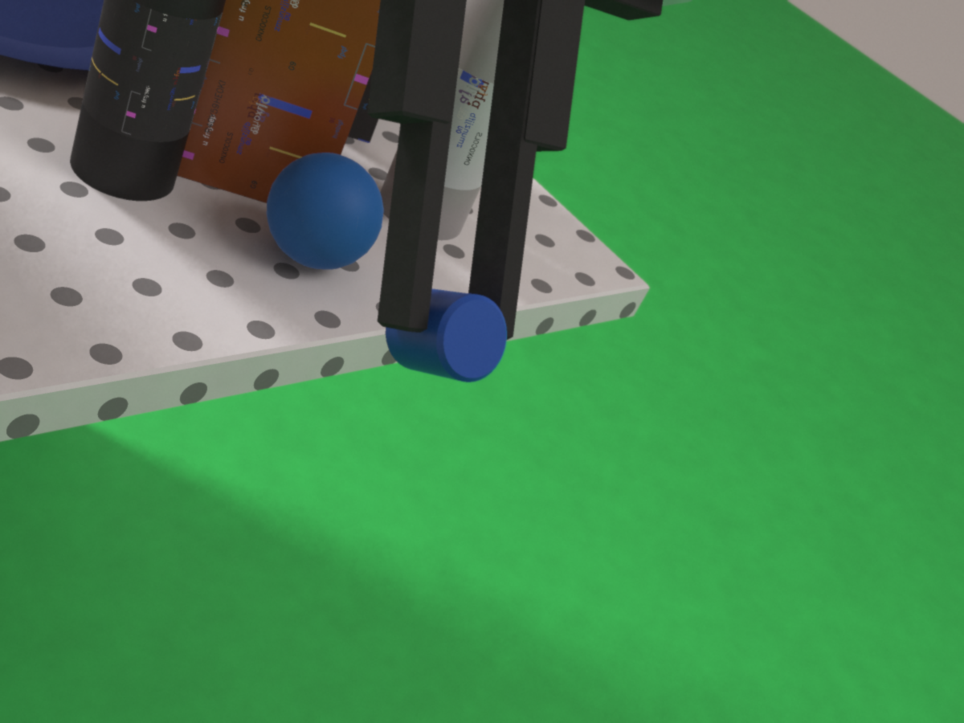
For a two-finger grasp, how wide is the ball at <324, 210>?
~65 millimetres

which of the cylinder at <454, 338> and the ball at <324, 210> does the camera see from farther away
the ball

Find the distance between the cylinder at <454, 338> and the ball at <324, 210>.
~326 millimetres

